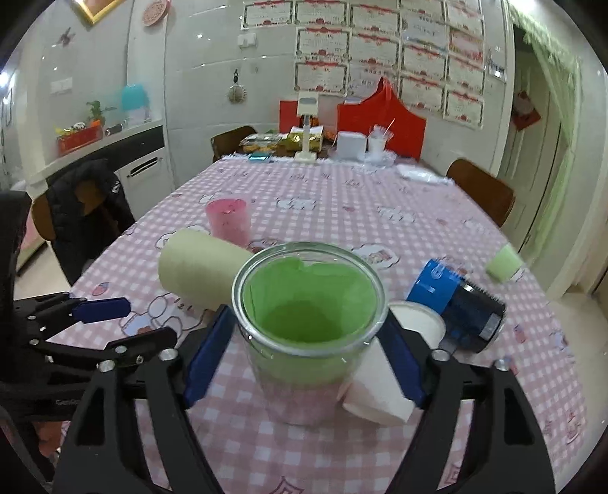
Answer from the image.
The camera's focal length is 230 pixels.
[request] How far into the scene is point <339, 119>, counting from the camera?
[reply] 96.9 cm
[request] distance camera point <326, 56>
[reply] 89.9 cm
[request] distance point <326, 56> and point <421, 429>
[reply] 133.4 cm
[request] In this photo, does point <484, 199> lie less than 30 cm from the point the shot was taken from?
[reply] no
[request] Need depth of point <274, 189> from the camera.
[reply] 52.4 cm
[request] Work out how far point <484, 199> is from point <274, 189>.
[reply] 72.3 cm
